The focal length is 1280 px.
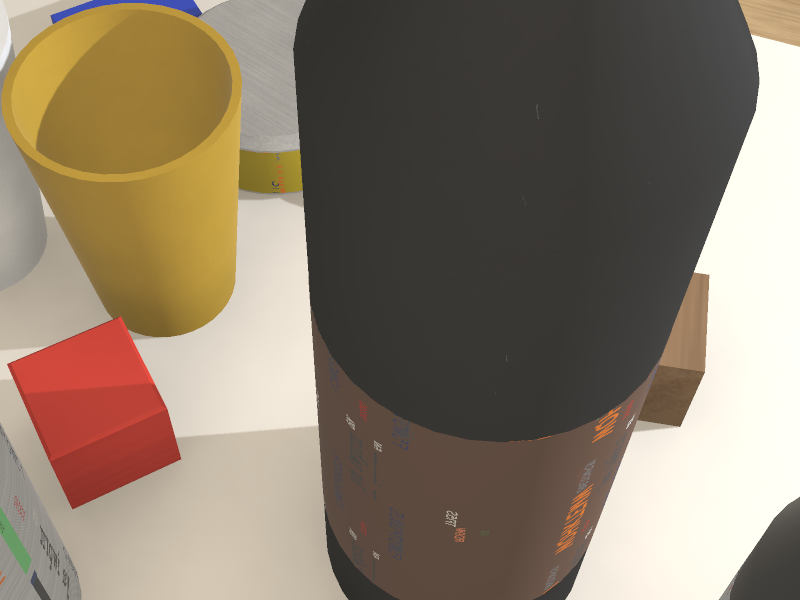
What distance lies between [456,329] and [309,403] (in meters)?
0.22

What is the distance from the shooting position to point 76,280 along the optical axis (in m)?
0.49

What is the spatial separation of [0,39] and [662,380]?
244 millimetres

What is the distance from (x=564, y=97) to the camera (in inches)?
8.15

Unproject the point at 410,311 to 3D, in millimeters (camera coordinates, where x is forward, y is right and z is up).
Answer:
(249, 2, -2)

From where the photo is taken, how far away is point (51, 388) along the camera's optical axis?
41.9 cm

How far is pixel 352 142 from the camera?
22.5 cm

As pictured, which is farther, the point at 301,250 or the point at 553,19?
the point at 301,250

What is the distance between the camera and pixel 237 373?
1.541 ft

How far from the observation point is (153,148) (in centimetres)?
46.8

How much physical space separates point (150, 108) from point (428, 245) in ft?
0.82

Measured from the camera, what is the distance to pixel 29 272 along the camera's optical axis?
0.49 meters

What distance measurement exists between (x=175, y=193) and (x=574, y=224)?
203 mm

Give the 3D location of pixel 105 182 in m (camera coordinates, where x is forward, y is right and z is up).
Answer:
(0.381, -0.087, 0.035)

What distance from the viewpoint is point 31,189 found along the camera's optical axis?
0.46 meters

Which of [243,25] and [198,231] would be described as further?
[243,25]

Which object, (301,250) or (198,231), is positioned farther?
(301,250)

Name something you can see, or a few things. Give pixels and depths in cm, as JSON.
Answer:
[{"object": "cup", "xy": [132, 120], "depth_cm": 45.6}]
